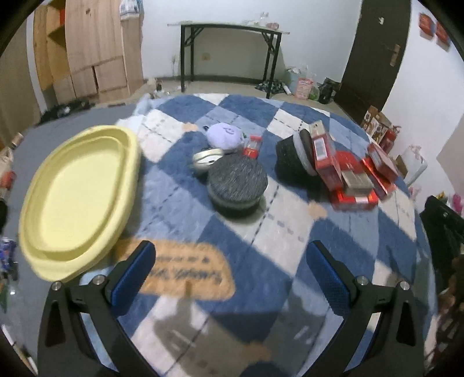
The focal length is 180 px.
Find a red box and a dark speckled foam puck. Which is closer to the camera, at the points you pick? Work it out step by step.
Red box: at (377, 157), depth ≈ 25.0 cm
Dark speckled foam puck: at (237, 179), depth ≈ 20.1 cm
Comparison: 20.1 < 25.0
Answer: dark speckled foam puck
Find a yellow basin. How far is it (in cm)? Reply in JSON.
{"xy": [79, 197], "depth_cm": 21.9}
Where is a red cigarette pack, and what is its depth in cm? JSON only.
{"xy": [327, 168], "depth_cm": 19.2}
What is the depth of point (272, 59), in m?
1.54
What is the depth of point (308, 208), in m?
0.24
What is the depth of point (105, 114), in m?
0.35
